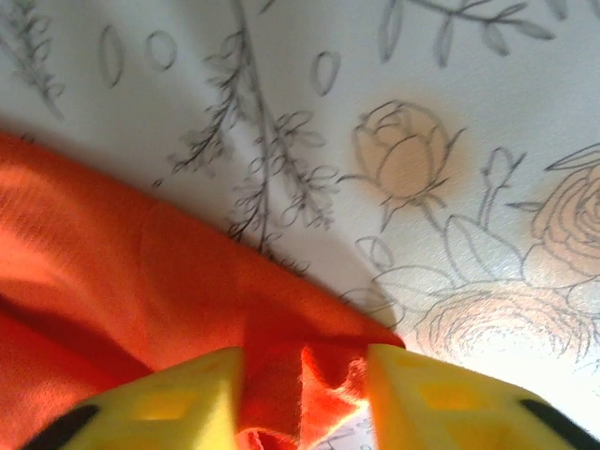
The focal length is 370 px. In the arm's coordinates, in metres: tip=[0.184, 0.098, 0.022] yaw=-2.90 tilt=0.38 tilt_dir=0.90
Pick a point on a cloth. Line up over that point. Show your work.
Cloth: at (122, 288)
Where the gripper would land: (307, 364)
Error right in the image ~ -0.049 m
Error up in the image ~ 0.015 m
Image right, in the arm's axes = (cos(yaw), sin(yaw)) = (cos(-2.90), sin(-2.90)) = (-0.971, -0.239)
Image up, in the arm's axes = (-sin(yaw), cos(yaw)) = (0.239, -0.971)
Move = error right * image right + error up * image up = -0.049 * (-0.971, -0.239) + 0.015 * (0.239, -0.971) = (0.051, -0.003) m
Goal = tip + move = (0.184, 0.098) + (0.051, -0.003) = (0.235, 0.095) m
Distance to move = sqrt(0.051**2 + (-0.003)**2) = 0.051 m
Lined up before moving (within 0.02 m)? 0.051 >= 0.02, so no
